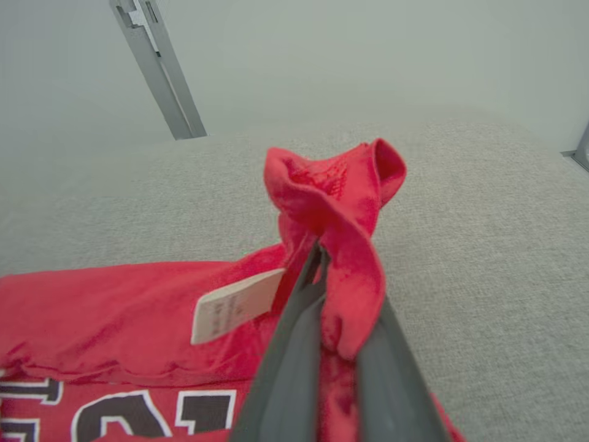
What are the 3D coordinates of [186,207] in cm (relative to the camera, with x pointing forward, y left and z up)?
(27.8, 9.4, 1.1)

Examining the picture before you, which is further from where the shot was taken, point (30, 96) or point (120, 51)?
point (30, 96)

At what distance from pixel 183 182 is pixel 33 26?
0.566 m

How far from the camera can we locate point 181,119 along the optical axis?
0.704 m

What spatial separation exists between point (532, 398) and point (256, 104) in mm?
668

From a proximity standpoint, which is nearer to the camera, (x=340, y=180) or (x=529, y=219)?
(x=340, y=180)

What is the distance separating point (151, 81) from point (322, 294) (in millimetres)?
715

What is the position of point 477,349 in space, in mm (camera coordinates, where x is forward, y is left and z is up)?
(152, -98, -69)

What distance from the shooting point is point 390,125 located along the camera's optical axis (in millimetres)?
354

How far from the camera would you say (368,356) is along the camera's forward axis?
0.199ft

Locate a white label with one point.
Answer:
(238, 304)

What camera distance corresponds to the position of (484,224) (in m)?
0.212

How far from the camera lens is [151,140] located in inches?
29.03

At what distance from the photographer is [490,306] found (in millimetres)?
167

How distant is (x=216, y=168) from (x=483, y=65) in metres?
0.618

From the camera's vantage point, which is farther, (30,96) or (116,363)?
(30,96)

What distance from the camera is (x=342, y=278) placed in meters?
0.078

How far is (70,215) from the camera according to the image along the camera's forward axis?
29.9cm
